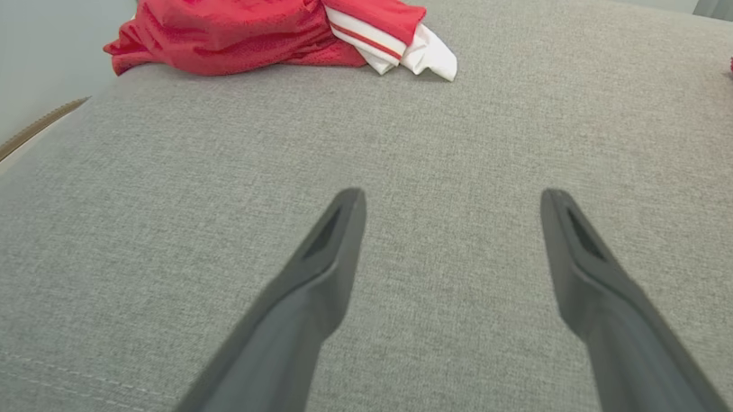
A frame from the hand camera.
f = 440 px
Along the camera's viewing axis, the surface at (545, 364) is 183 millimetres out.
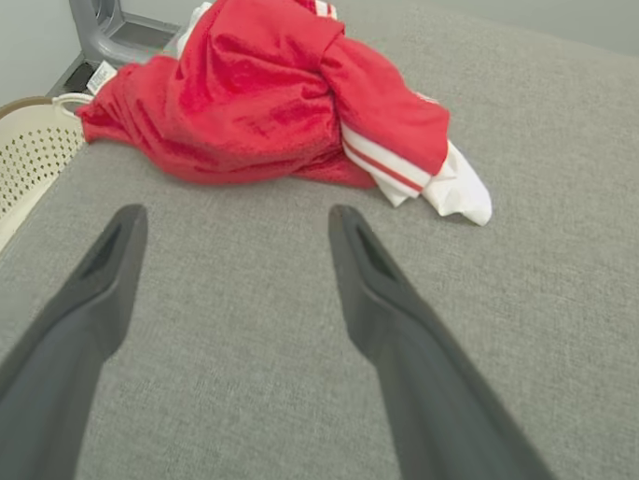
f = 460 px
Along the camera's viewing axis, the surface at (99, 303) is 72 millimetres out.
